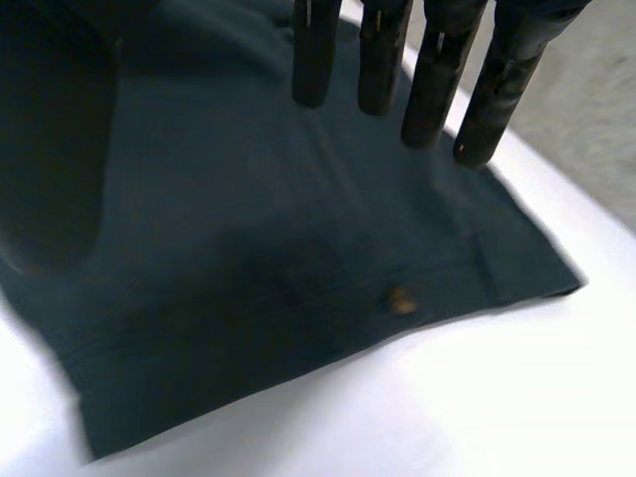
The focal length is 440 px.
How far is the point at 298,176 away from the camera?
0.293 metres

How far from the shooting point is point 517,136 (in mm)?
678

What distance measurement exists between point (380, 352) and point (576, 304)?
23.6 cm

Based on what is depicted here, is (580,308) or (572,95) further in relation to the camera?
(572,95)

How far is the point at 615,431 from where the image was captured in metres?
0.291

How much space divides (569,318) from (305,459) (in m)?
0.274

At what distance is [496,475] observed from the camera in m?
0.224

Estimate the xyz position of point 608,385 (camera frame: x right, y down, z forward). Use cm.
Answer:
(21.2, 10.7, 32.1)

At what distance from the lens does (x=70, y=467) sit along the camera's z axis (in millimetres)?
157

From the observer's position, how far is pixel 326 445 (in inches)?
7.77

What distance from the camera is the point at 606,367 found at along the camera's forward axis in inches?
13.27

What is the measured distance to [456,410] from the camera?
0.788 ft

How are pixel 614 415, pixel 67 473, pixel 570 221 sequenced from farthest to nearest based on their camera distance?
pixel 570 221
pixel 614 415
pixel 67 473

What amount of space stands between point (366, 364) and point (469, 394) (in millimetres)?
67

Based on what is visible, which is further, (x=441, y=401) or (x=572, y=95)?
(x=572, y=95)

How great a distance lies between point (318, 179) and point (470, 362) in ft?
0.495

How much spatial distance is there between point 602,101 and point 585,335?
40.5 cm

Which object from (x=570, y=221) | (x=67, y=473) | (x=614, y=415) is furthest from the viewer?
(x=570, y=221)

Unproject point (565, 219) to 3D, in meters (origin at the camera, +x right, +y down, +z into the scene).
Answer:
(0.302, -0.024, 0.538)

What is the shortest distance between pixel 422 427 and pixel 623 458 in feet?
0.502

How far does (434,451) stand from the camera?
0.217 metres

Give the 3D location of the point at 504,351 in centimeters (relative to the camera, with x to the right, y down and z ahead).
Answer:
(12.3, 7.5, 29.2)
